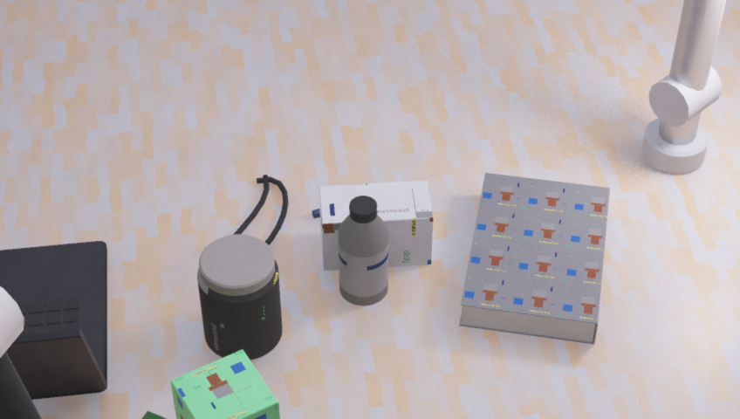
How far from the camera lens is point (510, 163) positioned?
5.724 ft

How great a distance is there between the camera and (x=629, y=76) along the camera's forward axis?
1870mm

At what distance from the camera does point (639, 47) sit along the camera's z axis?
1.916 metres

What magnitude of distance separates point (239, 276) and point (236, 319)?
4.9 cm

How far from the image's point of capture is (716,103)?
6.001ft

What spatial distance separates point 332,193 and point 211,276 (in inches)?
8.37

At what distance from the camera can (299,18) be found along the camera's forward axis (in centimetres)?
196.4

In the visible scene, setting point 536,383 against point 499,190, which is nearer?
point 536,383

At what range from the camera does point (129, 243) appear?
164.3 centimetres

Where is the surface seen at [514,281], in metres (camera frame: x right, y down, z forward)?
(0.160, 0.080, 1.552)

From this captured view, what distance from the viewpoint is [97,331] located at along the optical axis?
1.530 m

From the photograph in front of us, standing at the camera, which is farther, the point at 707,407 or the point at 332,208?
the point at 332,208

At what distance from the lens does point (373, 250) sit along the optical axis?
151.5 cm

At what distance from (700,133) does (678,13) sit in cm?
30.2

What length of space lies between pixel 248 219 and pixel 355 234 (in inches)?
7.97

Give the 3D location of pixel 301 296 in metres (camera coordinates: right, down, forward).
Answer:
(-0.077, 0.098, 1.583)

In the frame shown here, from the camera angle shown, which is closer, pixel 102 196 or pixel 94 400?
pixel 94 400
